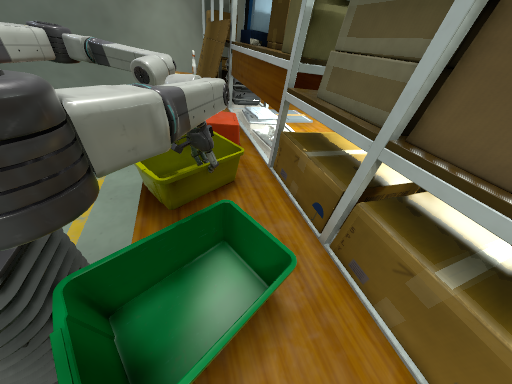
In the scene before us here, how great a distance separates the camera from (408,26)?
0.36 meters

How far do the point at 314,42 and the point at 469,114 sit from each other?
55.1 centimetres

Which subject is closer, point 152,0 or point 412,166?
point 412,166

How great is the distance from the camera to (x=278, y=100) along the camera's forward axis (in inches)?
30.31

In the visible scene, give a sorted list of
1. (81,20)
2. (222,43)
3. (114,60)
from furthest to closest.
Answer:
(81,20) > (222,43) > (114,60)

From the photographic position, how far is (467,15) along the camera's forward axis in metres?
0.25

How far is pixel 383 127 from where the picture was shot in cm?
37.0

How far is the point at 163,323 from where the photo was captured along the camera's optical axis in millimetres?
376

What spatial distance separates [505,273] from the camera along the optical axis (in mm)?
354

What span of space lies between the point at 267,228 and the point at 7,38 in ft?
2.76

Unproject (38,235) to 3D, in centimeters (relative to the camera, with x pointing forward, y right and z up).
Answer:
(12.5, -14.7, -2.9)

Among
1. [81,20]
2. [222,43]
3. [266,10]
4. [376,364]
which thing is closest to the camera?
[376,364]

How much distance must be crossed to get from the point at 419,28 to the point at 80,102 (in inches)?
20.97

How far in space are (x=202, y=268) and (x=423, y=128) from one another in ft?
1.83

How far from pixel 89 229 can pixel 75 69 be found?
2.35 metres

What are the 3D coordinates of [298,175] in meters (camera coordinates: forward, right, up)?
(0.689, 0.158, 0.062)

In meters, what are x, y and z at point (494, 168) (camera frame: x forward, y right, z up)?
(0.266, 0.342, 0.034)

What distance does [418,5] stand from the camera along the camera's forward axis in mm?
339

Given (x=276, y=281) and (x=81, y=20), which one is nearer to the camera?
(x=276, y=281)

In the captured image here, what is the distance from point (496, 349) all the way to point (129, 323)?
0.61 meters

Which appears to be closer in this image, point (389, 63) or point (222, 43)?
point (389, 63)

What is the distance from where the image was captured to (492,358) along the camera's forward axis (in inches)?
10.63

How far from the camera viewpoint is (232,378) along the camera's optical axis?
1.086 ft
